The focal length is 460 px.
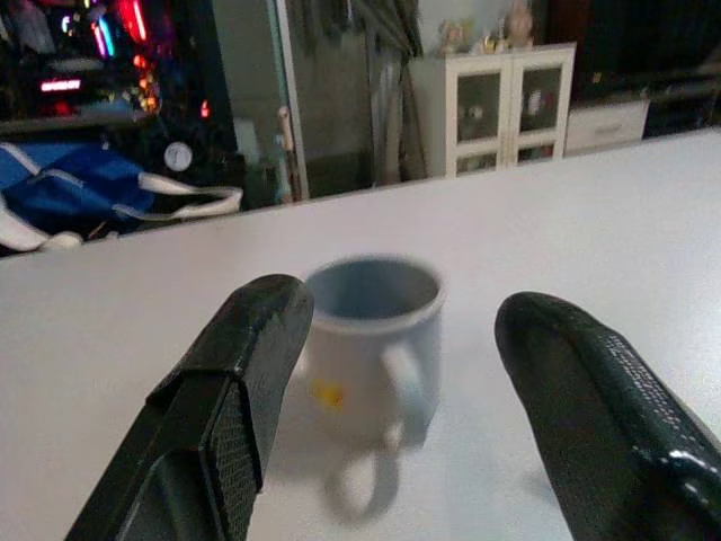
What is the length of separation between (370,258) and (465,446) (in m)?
0.118

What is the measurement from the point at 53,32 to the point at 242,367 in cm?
124.3

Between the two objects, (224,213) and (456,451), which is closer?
(456,451)

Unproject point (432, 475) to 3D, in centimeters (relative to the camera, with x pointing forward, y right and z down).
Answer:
(22.5, 3.2, 10.1)

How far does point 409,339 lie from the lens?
0.699 feet

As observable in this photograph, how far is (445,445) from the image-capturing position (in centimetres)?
24.0

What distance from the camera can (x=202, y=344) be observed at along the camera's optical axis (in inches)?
2.80

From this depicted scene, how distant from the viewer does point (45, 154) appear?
2.112 ft

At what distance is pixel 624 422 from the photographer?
2.37 inches

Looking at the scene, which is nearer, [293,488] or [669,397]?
[669,397]

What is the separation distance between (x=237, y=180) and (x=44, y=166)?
368mm

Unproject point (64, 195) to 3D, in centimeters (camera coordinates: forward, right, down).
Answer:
(65.7, -43.5, -10.6)

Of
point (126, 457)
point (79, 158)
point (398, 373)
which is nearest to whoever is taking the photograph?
point (126, 457)

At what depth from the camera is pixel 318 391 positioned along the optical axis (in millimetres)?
246

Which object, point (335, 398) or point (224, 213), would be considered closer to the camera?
point (335, 398)

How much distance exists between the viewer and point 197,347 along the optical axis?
0.070 m

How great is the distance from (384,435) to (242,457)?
7.40 inches

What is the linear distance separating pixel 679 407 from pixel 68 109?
4.073 feet

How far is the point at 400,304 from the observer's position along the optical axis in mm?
276

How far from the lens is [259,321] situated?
0.255 feet

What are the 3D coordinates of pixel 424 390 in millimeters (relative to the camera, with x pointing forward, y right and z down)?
(226, 28, 60)

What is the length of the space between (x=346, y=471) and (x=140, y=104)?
1073mm

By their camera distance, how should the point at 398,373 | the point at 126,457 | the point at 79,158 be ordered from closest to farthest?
the point at 126,457, the point at 398,373, the point at 79,158
